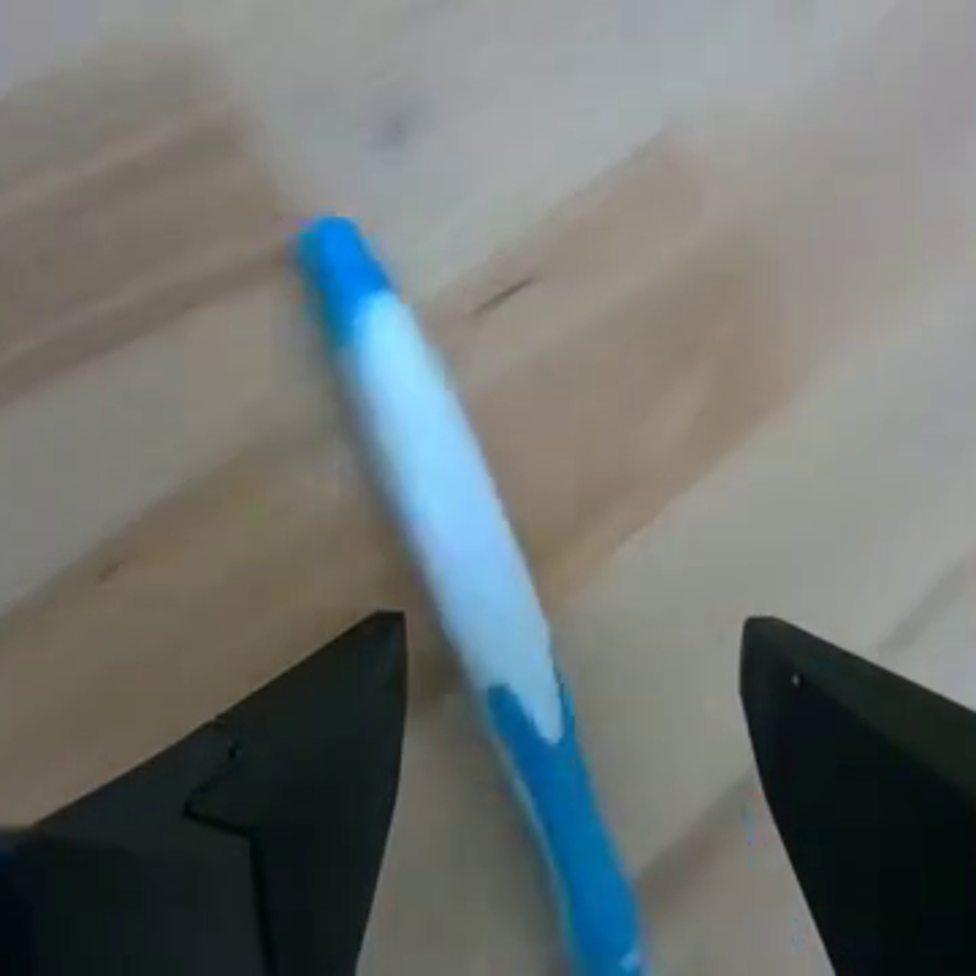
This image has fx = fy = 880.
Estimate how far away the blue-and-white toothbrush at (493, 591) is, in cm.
11.4
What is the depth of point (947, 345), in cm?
14.5
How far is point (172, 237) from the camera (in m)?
0.10
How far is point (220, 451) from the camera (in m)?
0.11
